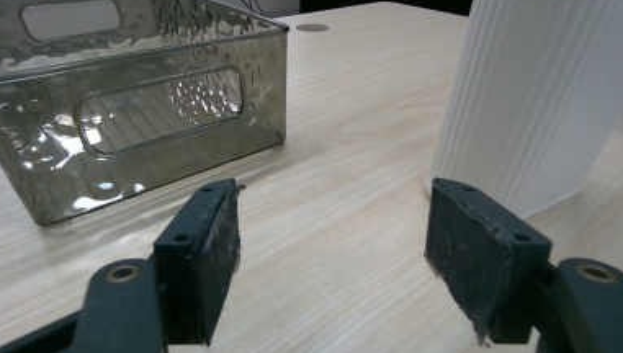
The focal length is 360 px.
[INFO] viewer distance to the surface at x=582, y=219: 21.7 centimetres.
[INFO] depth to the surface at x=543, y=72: 16.1 centimetres.
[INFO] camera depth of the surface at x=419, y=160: 27.3 centimetres.
